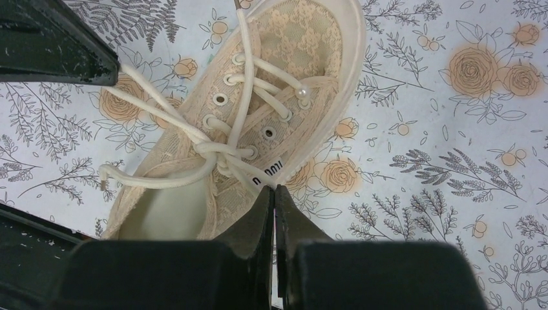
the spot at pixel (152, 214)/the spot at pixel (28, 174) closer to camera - The spot at pixel (152, 214).
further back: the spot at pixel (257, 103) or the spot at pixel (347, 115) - The spot at pixel (347, 115).
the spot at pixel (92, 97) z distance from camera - 9in.
